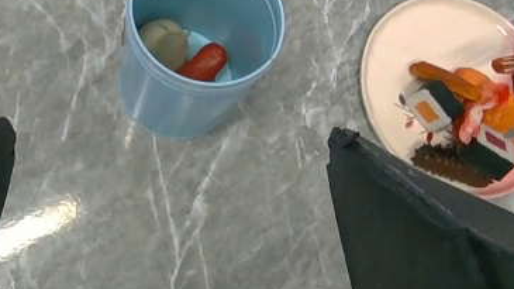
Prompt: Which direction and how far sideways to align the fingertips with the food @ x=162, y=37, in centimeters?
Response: Left by 2.1 centimeters.

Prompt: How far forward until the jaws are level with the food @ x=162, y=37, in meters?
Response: ~0.232 meters.

